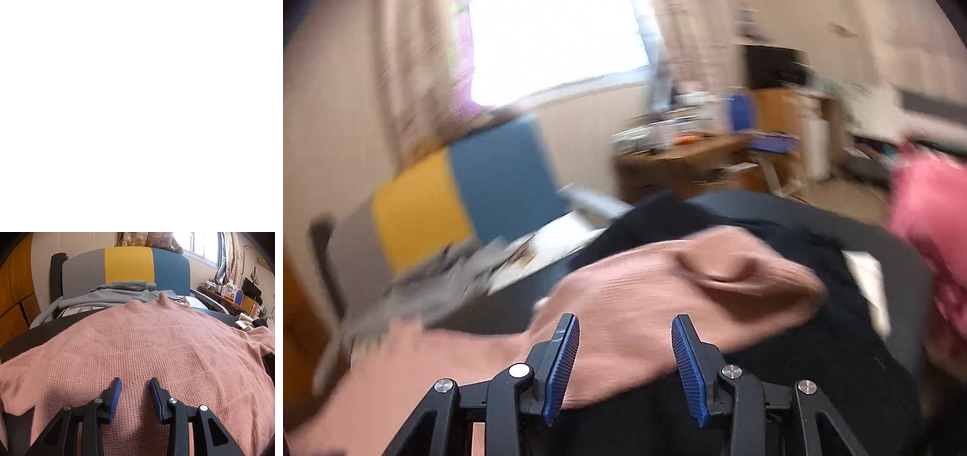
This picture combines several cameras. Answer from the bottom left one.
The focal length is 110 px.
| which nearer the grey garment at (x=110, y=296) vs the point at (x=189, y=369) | point at (x=189, y=369) |
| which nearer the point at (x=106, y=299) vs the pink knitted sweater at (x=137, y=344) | pink knitted sweater at (x=137, y=344) |
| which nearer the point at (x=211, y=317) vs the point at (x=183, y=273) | point at (x=211, y=317) |
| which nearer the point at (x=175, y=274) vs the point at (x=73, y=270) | point at (x=73, y=270) |
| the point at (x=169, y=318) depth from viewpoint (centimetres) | 23.3 |
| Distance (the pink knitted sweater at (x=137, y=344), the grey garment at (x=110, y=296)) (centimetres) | 50.8 |
